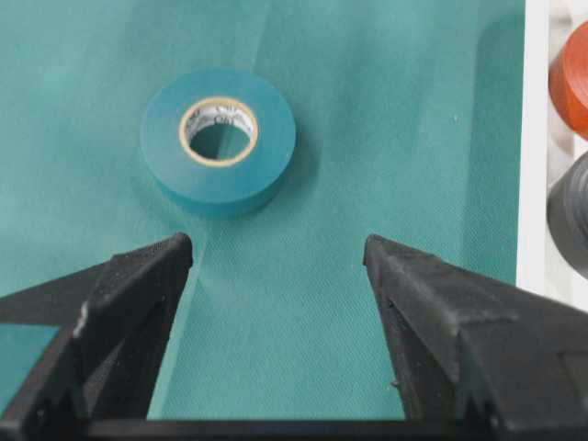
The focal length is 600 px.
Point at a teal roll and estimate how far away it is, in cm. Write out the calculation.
Pixel: (265, 137)
Endpoints: (141, 141), (295, 141)
Size in pixels = 295 - 141 = 154 px
Actual size ≈ 7.1 cm
Depth = focal length × actual size / size in pixels = 600 × 7.1 / 154 = 27.7 cm
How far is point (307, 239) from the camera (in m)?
0.28
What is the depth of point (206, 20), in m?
0.32
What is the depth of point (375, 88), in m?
0.31
